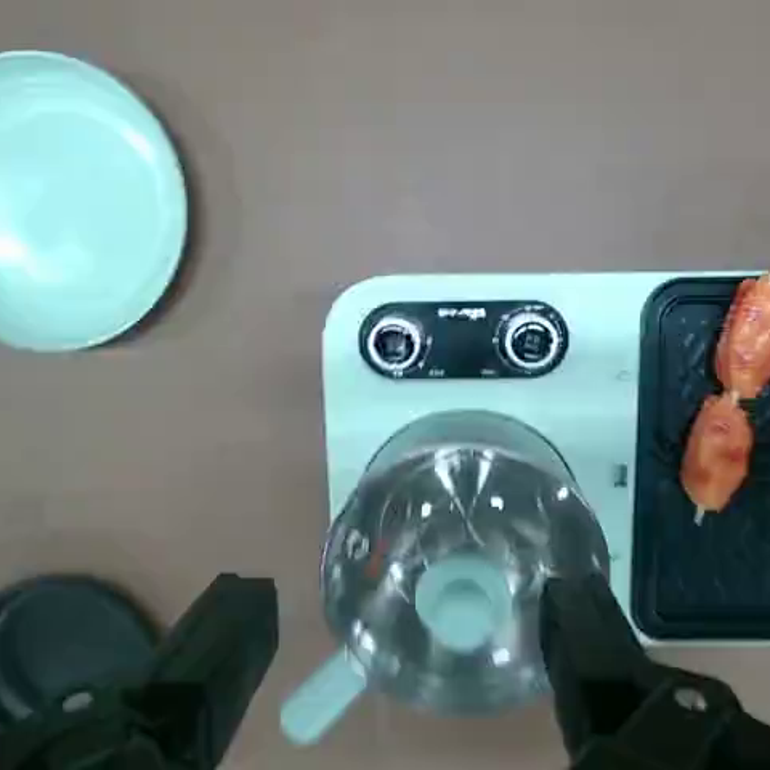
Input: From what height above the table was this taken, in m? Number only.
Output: 0.448
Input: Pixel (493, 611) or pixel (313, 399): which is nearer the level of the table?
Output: pixel (313, 399)
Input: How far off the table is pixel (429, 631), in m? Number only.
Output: 0.159
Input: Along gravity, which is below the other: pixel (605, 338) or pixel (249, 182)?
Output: pixel (249, 182)
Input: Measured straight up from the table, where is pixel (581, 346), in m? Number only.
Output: 0.049
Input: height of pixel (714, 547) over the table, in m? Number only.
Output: 0.046
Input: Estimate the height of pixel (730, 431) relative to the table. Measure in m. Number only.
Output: 0.068
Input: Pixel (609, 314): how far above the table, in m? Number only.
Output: 0.049
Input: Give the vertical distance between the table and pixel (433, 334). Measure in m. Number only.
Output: 0.050
